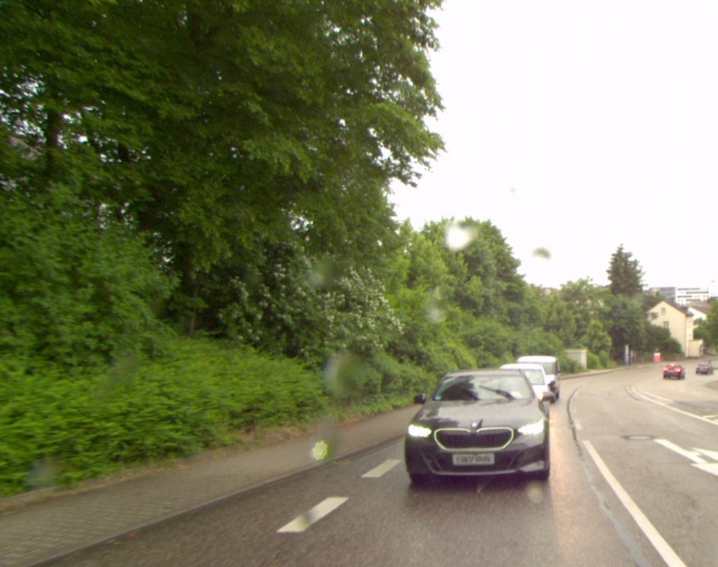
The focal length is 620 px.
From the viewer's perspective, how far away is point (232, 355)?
14193 mm

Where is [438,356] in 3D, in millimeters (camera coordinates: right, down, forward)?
(3429, 2995, 25859)

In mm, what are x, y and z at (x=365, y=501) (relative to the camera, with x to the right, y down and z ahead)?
(116, 2750, 7853)

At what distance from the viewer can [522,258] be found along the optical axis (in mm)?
65029

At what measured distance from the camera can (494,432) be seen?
23.3 ft

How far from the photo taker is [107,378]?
983 cm

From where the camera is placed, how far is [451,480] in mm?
7195

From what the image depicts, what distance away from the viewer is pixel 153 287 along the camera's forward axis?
38.7 feet

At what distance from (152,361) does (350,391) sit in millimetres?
5619

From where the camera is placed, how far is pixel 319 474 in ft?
32.1

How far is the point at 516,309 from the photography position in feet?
203

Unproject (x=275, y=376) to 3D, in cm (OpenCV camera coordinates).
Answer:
(-154, 196, 1354)

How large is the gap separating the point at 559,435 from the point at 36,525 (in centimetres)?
1020

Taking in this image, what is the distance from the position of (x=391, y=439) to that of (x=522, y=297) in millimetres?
55258

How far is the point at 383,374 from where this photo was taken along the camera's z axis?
19001mm

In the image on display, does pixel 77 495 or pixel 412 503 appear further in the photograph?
pixel 77 495

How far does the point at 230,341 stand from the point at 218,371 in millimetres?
2961

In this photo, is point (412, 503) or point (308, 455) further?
point (308, 455)

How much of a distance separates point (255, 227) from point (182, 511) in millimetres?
6156

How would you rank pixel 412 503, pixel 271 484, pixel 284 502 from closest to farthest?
pixel 412 503 → pixel 284 502 → pixel 271 484

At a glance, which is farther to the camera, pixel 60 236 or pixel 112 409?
pixel 60 236

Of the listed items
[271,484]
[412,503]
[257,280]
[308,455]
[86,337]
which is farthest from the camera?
[257,280]

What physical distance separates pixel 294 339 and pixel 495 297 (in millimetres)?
40299
